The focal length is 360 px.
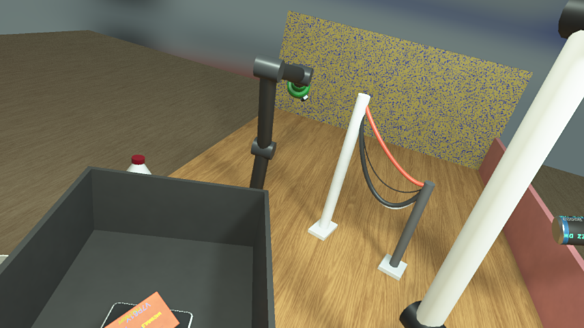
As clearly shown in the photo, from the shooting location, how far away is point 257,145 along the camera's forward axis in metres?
0.986

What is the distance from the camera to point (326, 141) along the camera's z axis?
166.6 cm

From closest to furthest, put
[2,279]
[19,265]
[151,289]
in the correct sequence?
[2,279] → [19,265] → [151,289]

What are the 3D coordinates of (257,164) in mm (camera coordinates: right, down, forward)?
(-99, 1, 1014)

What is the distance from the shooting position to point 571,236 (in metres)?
0.636

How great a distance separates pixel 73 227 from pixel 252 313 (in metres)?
0.403

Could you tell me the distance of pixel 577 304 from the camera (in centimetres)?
78.9

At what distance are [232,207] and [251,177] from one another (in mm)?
205

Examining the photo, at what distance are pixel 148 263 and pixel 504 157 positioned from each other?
0.714m

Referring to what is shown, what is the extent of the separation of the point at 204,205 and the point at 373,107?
3.920 ft

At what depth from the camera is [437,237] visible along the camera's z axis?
1.135m

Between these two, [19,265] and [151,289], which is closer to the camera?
[19,265]

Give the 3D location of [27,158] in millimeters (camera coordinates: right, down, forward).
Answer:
(-1720, -36, 2319)

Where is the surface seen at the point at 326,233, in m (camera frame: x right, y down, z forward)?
(0.097, 0.196, 1.007)

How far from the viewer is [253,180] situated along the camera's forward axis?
3.409 feet

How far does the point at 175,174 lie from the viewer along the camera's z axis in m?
1.142

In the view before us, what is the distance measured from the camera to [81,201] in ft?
2.449

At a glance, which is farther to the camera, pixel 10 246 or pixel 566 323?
pixel 10 246

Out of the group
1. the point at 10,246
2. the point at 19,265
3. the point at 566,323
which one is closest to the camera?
the point at 19,265

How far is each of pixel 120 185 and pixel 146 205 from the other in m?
0.074

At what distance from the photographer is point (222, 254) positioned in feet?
2.828

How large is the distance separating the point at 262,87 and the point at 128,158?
2072 mm

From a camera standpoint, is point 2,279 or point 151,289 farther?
point 151,289
